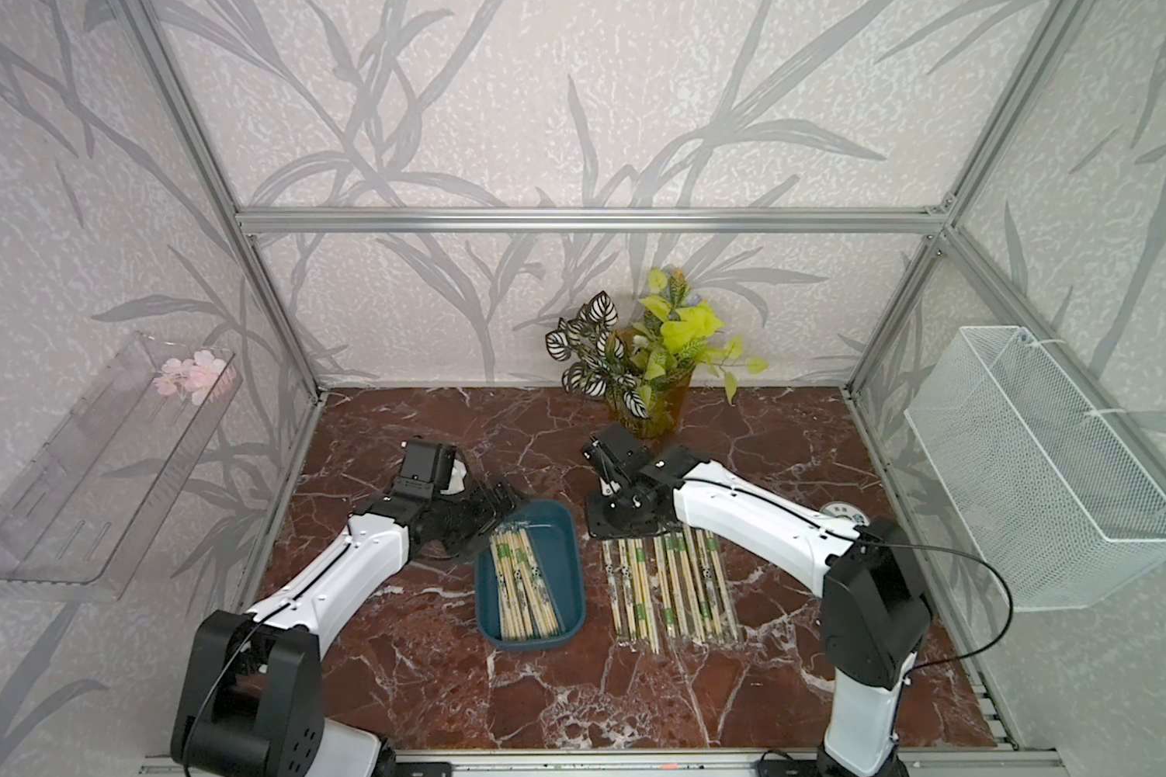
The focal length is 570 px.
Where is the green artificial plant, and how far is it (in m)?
(670, 334), 0.979 m
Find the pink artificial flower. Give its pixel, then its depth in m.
(193, 379), 0.777 m
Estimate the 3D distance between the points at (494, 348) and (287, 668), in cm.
85.8
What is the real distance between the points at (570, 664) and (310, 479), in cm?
59.8
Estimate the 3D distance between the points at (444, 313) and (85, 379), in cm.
58.6
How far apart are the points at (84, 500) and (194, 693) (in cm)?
40.4
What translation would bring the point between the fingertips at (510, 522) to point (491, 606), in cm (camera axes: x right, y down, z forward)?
-3.4, 14.0, 3.9
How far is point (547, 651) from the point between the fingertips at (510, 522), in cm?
20.6
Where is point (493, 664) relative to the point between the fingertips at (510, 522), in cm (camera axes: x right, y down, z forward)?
-2.5, 21.2, -1.2
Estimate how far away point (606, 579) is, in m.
0.944
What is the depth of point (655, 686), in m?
0.842
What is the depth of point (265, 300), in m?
1.054
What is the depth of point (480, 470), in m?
1.089
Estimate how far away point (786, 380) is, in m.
1.276
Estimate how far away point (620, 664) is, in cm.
86.5
